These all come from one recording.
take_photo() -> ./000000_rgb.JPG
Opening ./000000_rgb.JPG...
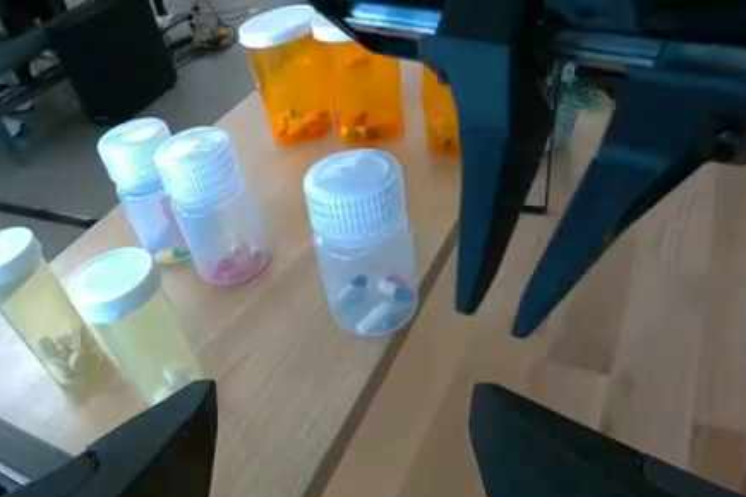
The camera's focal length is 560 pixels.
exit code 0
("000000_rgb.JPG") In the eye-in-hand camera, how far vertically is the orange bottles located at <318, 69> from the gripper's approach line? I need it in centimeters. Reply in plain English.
The gripper's vertical error to the orange bottles located at <318, 69>, expressed in its own frame, is 7.8 cm up.
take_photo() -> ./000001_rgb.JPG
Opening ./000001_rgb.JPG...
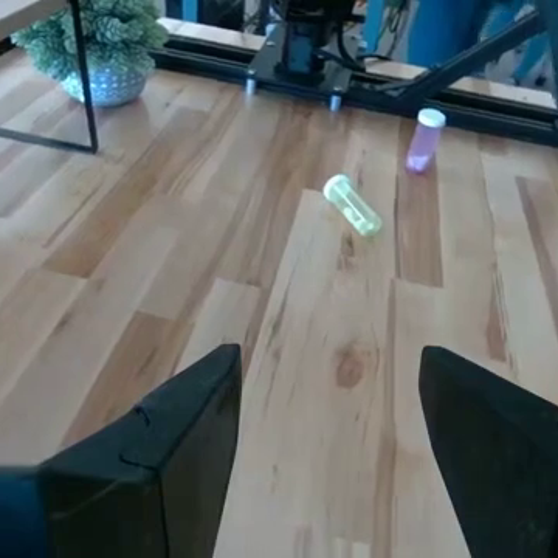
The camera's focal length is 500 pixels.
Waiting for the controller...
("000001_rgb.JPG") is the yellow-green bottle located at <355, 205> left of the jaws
no
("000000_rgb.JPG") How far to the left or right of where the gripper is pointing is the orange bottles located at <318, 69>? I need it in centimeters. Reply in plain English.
Laterally, the orange bottles located at <318, 69> lies away from the gripper tips by 0.3 cm left.
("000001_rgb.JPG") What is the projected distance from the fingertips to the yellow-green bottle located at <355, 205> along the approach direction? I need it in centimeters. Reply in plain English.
Moving straight along its axis, the tool tip reaches the level of the yellow-green bottle located at <355, 205> after 35.2 cm.
